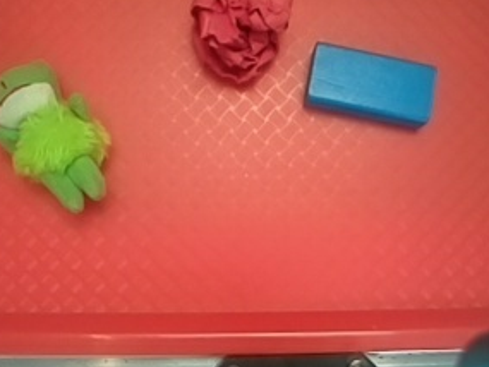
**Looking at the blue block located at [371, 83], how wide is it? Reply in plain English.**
About 32 millimetres.

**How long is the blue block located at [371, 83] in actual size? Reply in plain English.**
It measures roughly 66 millimetres.

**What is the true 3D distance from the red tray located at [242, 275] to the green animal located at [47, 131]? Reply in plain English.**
About 118 millimetres.

